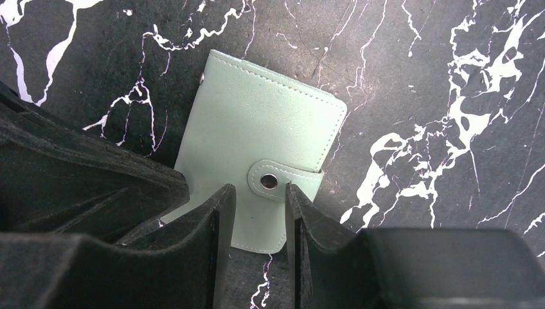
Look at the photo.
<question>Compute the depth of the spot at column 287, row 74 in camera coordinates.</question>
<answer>15.6 cm</answer>
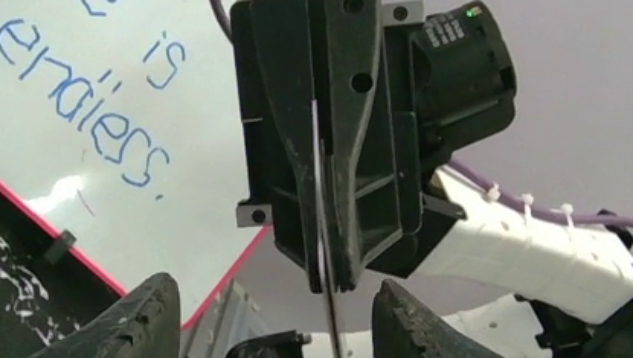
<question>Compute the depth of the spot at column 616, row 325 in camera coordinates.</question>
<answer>49.0 cm</answer>
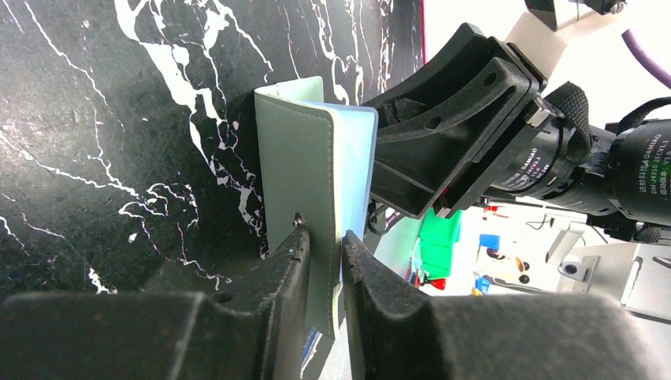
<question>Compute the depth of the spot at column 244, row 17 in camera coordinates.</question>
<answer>16.5 cm</answer>
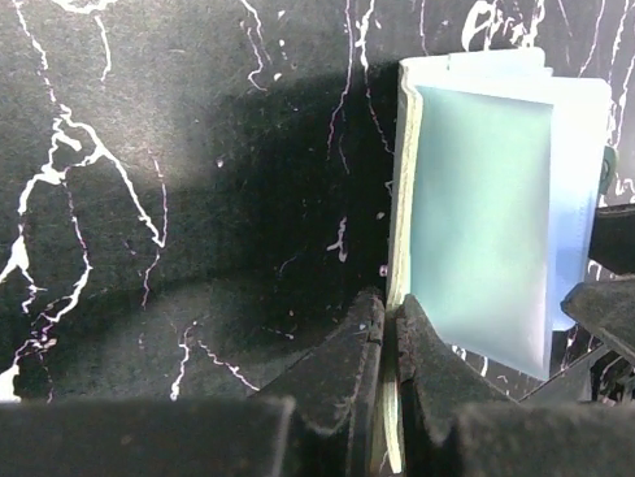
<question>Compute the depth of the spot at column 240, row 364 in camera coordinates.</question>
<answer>18.3 cm</answer>
